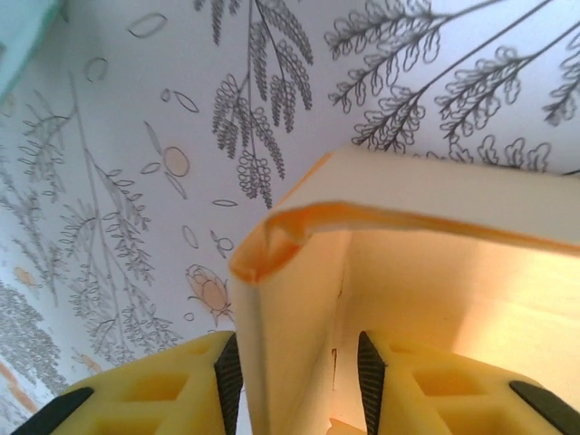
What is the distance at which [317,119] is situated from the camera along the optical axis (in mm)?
78

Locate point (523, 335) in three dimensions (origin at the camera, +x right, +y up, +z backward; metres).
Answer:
(0.050, -0.026, -0.076)

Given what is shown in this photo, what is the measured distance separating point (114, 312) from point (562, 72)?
17.8 cm

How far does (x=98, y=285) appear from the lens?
15.7cm

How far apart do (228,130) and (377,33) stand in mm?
42

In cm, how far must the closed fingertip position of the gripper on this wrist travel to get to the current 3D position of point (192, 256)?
4.9

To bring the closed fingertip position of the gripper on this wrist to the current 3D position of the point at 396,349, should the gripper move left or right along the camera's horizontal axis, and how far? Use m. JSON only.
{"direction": "right", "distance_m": 0.021}

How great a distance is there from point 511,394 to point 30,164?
0.547ft

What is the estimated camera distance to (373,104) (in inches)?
2.81

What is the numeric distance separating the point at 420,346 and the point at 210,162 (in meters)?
0.070

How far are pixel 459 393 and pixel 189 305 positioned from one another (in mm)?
96

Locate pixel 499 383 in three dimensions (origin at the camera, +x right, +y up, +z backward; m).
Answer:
(0.037, -0.030, -0.063)

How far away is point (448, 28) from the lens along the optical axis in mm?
60

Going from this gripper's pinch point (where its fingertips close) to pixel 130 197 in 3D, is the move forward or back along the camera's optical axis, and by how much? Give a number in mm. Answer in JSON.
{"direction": "forward", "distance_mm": 25}

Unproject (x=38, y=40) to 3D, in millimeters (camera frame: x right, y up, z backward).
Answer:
(-74, 52, -102)

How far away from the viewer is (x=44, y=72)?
10.8 centimetres

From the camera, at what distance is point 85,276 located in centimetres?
15.9

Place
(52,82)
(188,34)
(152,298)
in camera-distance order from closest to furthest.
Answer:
(188,34)
(52,82)
(152,298)

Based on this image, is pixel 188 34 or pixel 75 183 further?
pixel 75 183

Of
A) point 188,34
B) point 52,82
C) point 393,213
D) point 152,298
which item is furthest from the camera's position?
point 152,298

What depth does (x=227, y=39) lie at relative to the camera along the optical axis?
0.078 metres

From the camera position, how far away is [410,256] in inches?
3.15

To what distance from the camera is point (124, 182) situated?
11.6 cm

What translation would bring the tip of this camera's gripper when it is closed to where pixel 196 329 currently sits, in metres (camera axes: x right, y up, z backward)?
(-0.040, -0.010, -0.045)

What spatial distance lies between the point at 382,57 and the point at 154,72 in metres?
0.059

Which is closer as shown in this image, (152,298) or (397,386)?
(397,386)
